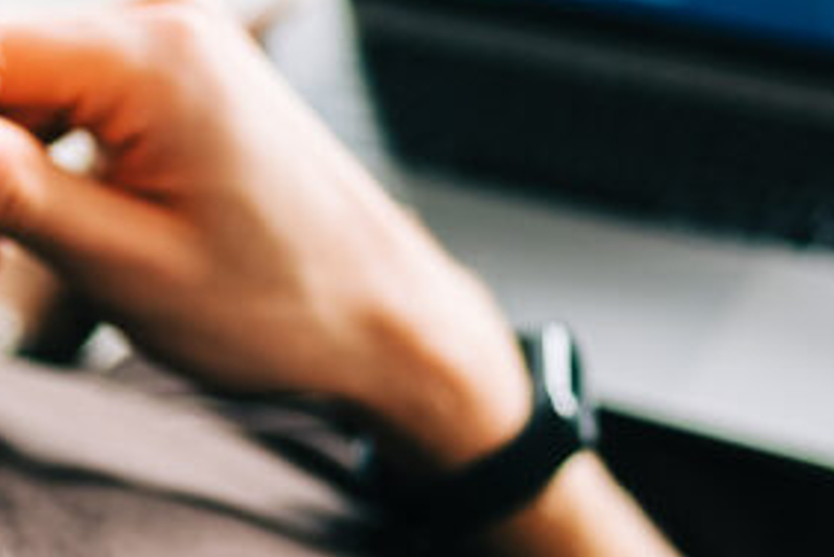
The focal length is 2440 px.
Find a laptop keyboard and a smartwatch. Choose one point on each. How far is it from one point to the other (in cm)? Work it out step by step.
Laptop keyboard: pixel (676, 154), depth: about 96.0 cm
Smartwatch: pixel (508, 458), depth: about 71.0 cm
Gap across the image: about 13.8 cm
Depth gap = 96.0 - 71.0 = 25.0 cm
Distance = sqrt(gap across the image^2 + depth gap^2) = sqrt(13.8^2 + 25.0^2) = 28.6 cm
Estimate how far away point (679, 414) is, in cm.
83.7
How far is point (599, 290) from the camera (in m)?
0.899
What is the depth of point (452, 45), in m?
1.040
